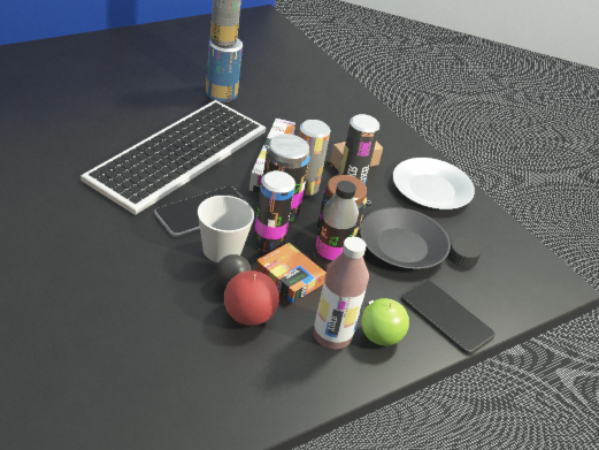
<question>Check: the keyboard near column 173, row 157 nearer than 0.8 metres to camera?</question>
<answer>no</answer>
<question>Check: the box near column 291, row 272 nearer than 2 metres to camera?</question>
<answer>yes</answer>
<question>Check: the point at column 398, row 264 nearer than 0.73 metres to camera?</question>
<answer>no</answer>
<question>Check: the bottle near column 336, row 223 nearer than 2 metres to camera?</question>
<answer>yes</answer>
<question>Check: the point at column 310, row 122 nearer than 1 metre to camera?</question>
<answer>no</answer>
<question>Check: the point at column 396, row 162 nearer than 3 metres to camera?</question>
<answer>yes</answer>
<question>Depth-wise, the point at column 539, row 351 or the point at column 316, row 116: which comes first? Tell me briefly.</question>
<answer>the point at column 316, row 116</answer>
